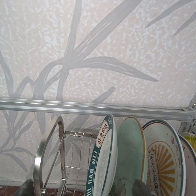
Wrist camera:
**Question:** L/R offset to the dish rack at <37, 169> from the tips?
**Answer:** My estimate is 76 millimetres to the left.

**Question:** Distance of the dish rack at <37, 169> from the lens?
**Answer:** Looks like 244 millimetres.

